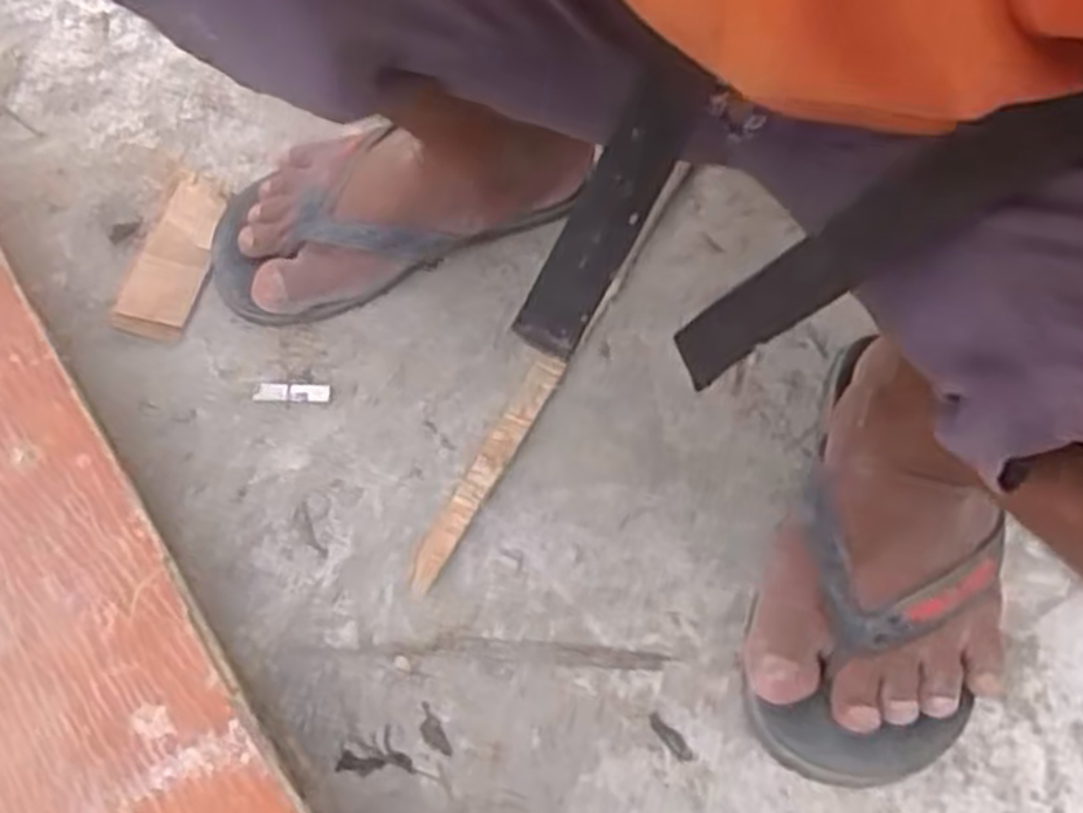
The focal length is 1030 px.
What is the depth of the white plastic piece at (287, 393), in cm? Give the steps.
Edges: (253, 393), (331, 395)
True size ~ 4.2 cm
Size in pixels = sqrt((331 - 253)**2 + (395 - 393)**2) = 78 px
Distance = focal length * true size / size in pixels = 1030 * 4.2 / 78 = 55.5 cm
